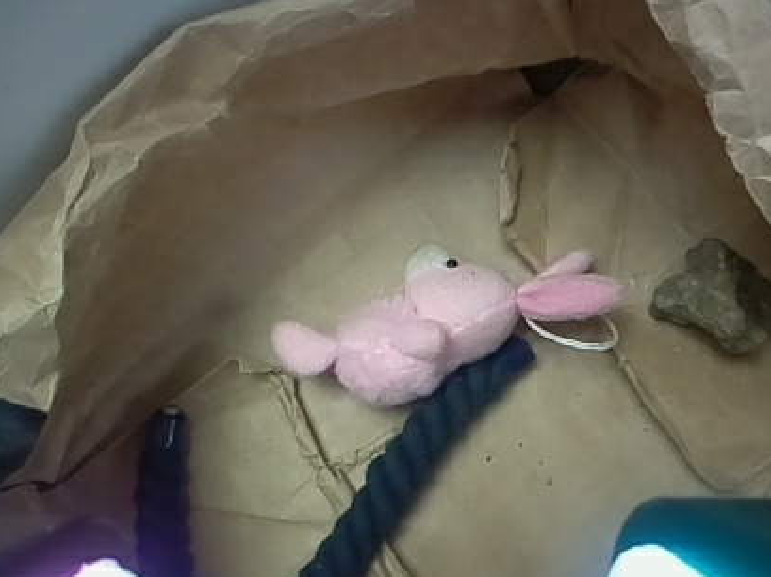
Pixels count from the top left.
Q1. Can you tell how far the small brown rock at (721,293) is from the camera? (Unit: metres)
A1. Estimated at 0.188 m.

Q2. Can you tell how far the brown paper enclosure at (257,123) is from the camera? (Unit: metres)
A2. Estimated at 0.197 m.

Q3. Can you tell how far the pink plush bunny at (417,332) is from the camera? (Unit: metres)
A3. Estimated at 0.187 m.

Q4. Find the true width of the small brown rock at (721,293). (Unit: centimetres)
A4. Somewhere near 3.4 cm.

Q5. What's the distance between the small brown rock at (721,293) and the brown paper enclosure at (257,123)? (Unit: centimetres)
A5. Just about 15.4 cm.

